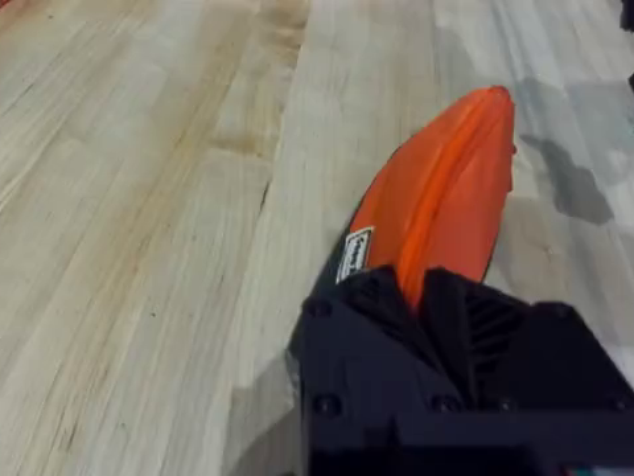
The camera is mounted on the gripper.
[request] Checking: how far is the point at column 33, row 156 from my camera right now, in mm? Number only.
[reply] 283
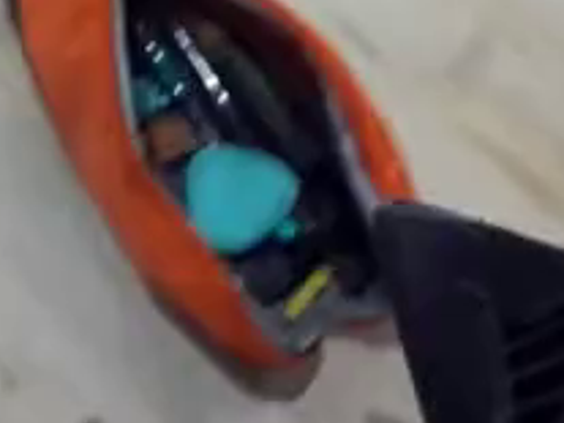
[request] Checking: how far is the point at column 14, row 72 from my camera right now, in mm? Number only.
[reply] 428
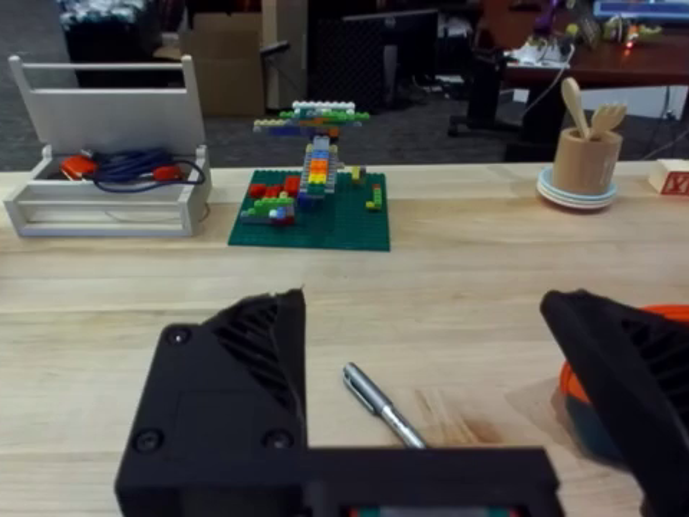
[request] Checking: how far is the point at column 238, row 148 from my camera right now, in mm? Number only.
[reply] 2788
